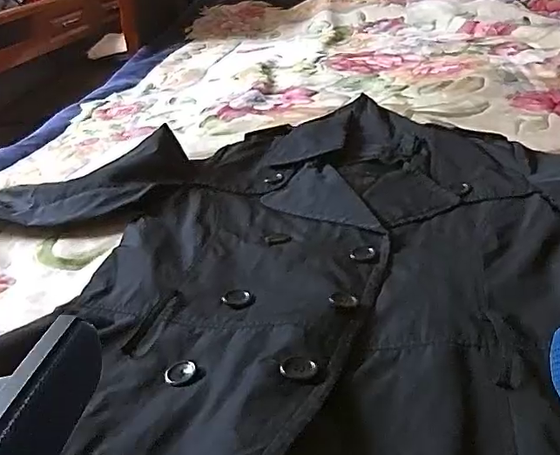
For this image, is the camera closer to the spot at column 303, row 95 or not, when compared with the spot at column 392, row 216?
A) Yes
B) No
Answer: B
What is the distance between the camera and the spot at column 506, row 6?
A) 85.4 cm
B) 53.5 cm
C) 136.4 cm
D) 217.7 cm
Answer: C
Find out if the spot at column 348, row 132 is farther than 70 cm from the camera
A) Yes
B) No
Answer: B
